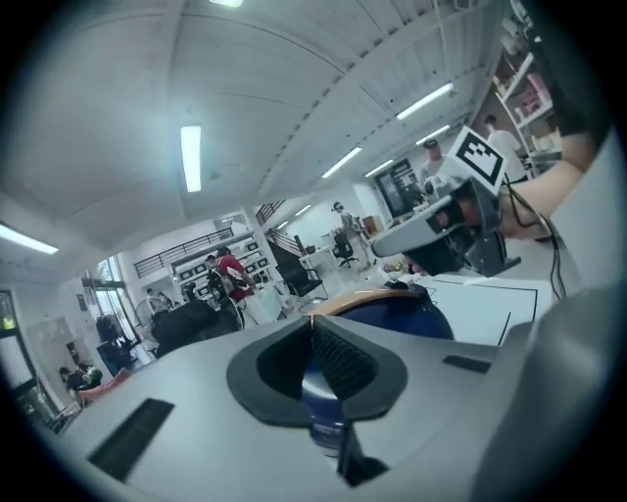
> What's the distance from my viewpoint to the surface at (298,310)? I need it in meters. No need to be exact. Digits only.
2.7
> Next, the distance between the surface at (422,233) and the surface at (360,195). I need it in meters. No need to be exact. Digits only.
5.3
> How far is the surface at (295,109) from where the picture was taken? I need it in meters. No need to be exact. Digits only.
1.6
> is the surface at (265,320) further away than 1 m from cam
Yes
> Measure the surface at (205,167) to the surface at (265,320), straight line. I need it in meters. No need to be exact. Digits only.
2.5
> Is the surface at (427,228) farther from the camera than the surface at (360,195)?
No
